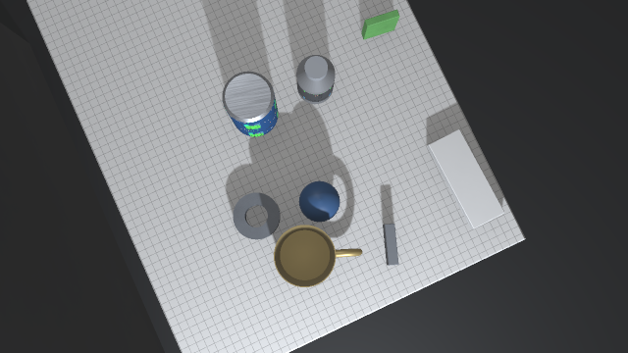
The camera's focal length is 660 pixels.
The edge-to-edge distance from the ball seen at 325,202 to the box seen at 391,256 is 67 mm.
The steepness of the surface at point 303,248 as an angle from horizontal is 0°.
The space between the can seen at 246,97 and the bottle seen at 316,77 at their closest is 37 mm.
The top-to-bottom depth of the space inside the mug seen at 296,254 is 58 mm.
